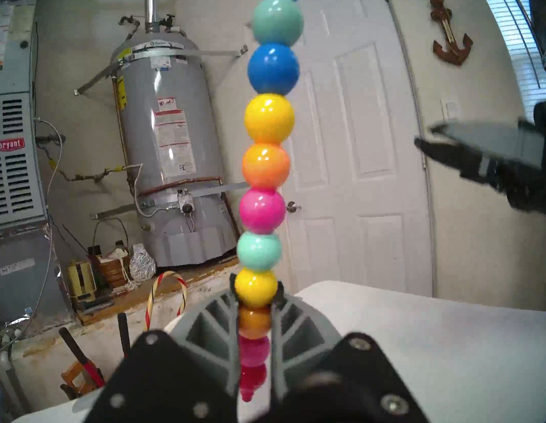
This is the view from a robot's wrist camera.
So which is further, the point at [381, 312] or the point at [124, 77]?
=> the point at [124, 77]
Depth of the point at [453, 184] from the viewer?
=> 96.3cm
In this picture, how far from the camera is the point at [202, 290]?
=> 128.4cm
